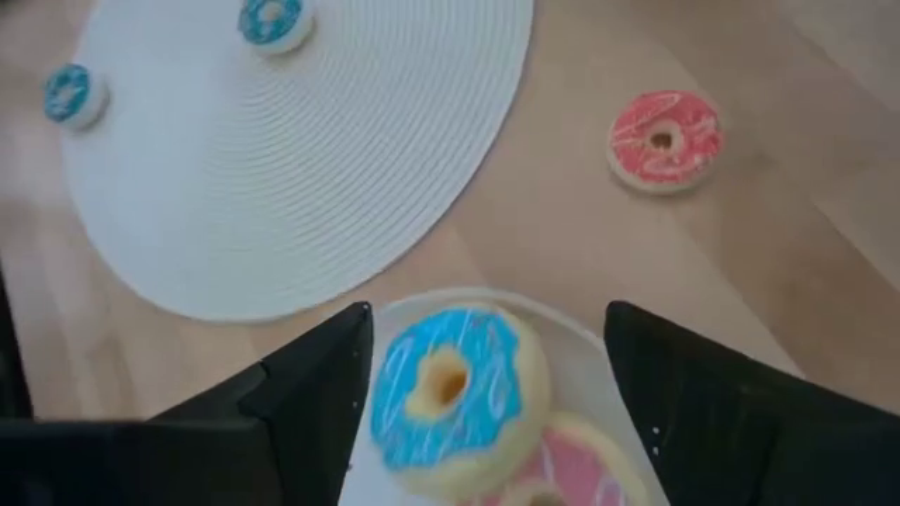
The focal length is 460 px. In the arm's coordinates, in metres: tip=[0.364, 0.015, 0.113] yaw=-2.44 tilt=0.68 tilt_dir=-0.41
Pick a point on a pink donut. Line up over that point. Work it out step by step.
Pink donut: pixel (577, 464)
Where the gripper would land: (544, 343)
Error right in the image ≈ 0.009 m
Error up in the image ≈ -0.047 m
Image right, in the arm's axes = (cos(yaw), sin(yaw)) = (cos(-2.44), sin(-2.44)) = (-0.764, -0.645)
Image up, in the arm's axes = (-sin(yaw), cos(yaw)) = (0.645, -0.764)
Move = error right · image right + error up · image up = 0.009 · (-0.764, -0.645) + (-0.047) · (0.645, -0.764) = (-0.037, 0.030) m
Target = tip + move = (0.364, 0.015) + (-0.037, 0.030) = (0.327, 0.045) m
Distance to move = √((-0.037)² + 0.030²) = 0.048 m
Lined up to begin with (within 0.02 m)? 0.048 ≥ 0.02, so no
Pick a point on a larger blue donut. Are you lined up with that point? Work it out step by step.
Larger blue donut: pixel (443, 387)
Where the gripper would land: (544, 343)
Error right in the image ≈ -0.044 m
Error up in the image ≈ -0.018 m
Image right, in the arm's axes = (cos(yaw), sin(yaw)) = (cos(-2.44), sin(-2.44)) = (-0.764, -0.645)
Image up, in the arm's axes = (-sin(yaw), cos(yaw)) = (0.645, -0.764)
Move = error right · image right + error up · image up = -0.044 · (-0.764, -0.645) + (-0.018) · (0.645, -0.764) = (0.022, 0.042) m
Target = tip + move = (0.364, 0.015) + (0.022, 0.042) = (0.386, 0.057) m
Distance to move = √(0.022² + 0.042²) = 0.047 m
Lined up (within 0.02 m)? 0.047 ≥ 0.02, so no
